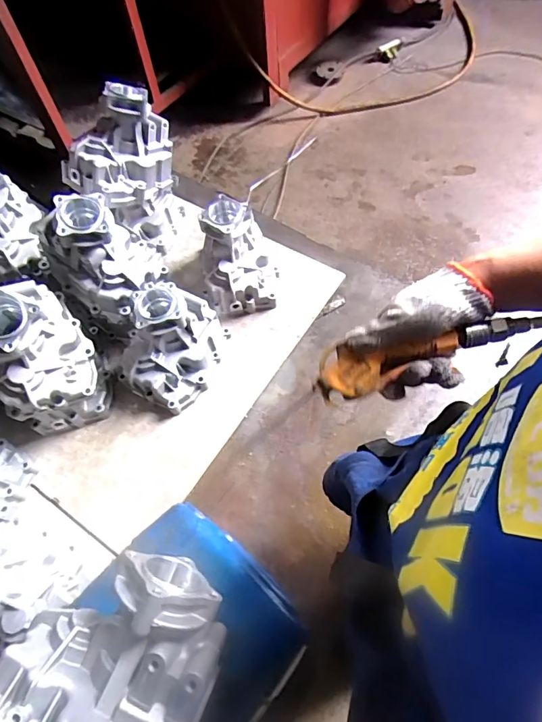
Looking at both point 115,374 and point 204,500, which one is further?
point 115,374

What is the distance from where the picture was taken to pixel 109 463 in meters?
0.908

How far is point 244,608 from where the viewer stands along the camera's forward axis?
58.2cm

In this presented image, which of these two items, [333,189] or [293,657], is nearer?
[293,657]

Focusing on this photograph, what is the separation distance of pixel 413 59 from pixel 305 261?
1.727 m

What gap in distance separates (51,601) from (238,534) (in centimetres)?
33.0

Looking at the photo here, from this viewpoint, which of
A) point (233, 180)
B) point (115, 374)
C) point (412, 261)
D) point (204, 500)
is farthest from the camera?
point (233, 180)

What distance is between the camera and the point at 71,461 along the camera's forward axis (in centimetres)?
91.3

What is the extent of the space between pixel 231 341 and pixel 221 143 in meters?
1.249

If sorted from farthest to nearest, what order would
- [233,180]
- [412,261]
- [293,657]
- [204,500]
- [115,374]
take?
[233,180]
[412,261]
[115,374]
[204,500]
[293,657]

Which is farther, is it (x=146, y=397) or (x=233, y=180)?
(x=233, y=180)

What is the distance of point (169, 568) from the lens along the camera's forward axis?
0.507 meters

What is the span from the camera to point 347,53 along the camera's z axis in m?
2.110

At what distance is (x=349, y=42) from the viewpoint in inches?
83.12

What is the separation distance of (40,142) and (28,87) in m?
0.206

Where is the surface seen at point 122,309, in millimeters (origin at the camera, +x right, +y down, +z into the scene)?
(-308, -107, 918)

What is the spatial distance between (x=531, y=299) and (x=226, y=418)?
677 mm

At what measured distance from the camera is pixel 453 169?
1873 millimetres

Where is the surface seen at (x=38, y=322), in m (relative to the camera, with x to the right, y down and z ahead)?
(-0.390, -0.065, 0.741)

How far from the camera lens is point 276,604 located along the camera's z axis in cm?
60.1

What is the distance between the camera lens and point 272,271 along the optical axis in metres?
1.066

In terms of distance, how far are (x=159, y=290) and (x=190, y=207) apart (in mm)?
450

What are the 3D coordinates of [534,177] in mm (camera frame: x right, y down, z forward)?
(1116, -781, 1875)
